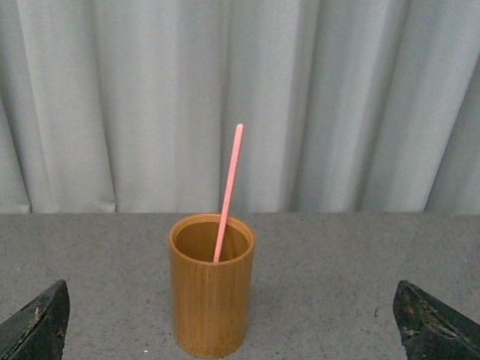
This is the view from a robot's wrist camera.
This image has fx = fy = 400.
fingertips → the pink chopstick: 316 mm
